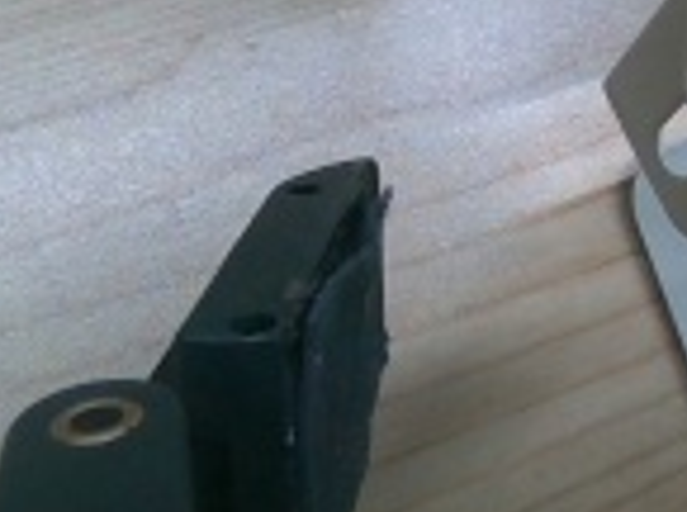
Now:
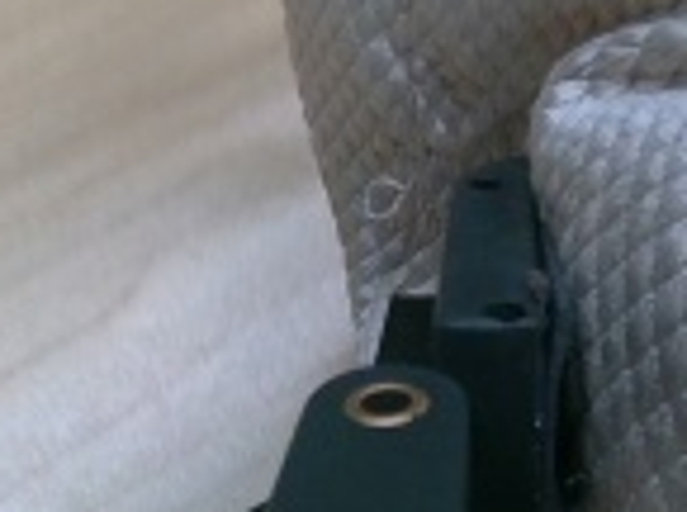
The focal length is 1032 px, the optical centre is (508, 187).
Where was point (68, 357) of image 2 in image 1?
[82, 127]
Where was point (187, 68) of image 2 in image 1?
out of view
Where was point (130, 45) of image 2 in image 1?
out of view
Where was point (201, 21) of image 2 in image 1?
out of view
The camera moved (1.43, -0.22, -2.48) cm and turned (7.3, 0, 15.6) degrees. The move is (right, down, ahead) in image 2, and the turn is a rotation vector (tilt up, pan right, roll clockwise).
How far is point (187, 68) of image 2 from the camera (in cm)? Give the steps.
Match in image 1: out of view, so can't triangulate
Estimated depth ≈ 18.2 cm
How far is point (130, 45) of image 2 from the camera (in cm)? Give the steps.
Match in image 1: out of view, so can't triangulate
Estimated depth ≈ 18.3 cm
